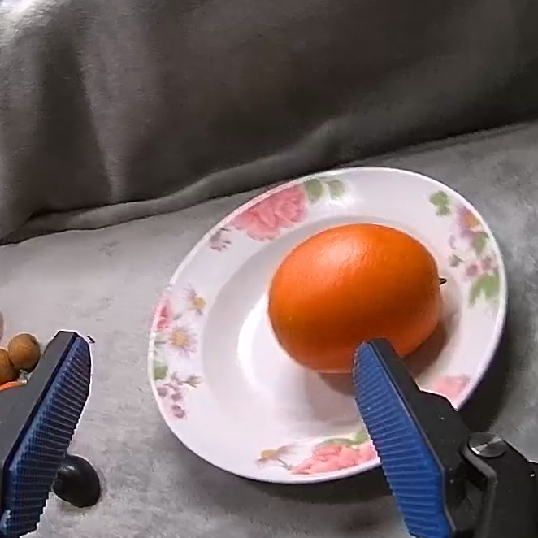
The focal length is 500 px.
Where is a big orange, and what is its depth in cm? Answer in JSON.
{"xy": [356, 284], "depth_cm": 19.1}
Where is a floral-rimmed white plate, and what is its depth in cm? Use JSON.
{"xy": [234, 397], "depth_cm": 23.7}
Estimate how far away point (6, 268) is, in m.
0.464
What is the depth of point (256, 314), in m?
0.277
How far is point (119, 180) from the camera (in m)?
0.424
